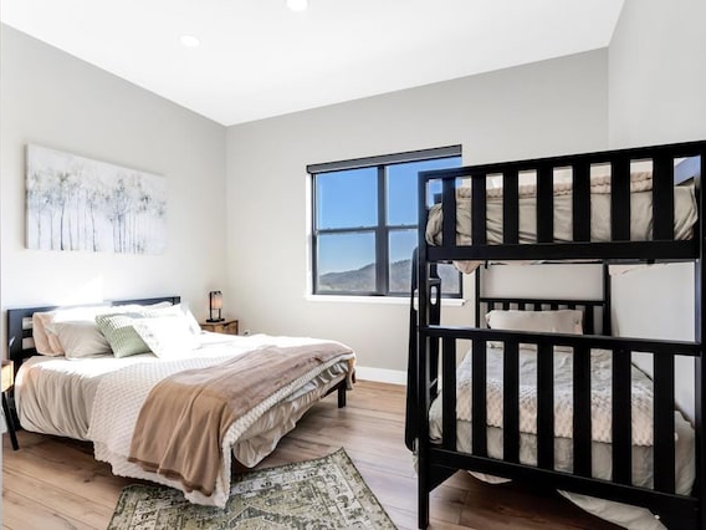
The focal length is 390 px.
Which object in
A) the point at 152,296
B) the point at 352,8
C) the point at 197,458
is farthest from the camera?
the point at 152,296

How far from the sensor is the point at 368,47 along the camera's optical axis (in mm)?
2935

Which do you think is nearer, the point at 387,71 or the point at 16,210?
the point at 16,210

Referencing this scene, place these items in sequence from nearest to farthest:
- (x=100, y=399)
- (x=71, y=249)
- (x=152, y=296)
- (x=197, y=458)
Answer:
(x=197, y=458) < (x=100, y=399) < (x=71, y=249) < (x=152, y=296)

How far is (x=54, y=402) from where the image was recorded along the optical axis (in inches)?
91.8

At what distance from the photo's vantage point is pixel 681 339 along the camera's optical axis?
1683 mm

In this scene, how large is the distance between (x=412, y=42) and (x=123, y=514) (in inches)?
131

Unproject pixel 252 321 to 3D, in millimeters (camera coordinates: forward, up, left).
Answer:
(4379, -632, 1117)

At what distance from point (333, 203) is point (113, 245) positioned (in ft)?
6.73

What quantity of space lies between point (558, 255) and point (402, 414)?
1.94 meters

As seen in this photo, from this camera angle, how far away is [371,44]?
9.47ft

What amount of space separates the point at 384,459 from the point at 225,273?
9.81 feet

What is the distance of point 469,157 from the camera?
3369 millimetres

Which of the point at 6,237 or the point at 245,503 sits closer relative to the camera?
the point at 245,503

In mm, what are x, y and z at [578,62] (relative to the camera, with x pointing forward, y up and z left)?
(3005, 1586, -1773)

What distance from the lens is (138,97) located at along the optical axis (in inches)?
140

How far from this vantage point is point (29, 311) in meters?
2.75

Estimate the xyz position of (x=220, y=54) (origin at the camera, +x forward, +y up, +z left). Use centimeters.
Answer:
(302, 163, 102)

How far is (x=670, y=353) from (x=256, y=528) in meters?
1.76

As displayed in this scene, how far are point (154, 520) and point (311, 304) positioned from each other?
2494 mm

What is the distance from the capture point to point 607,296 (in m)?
2.89

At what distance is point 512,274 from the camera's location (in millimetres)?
3204

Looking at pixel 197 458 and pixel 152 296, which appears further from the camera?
pixel 152 296
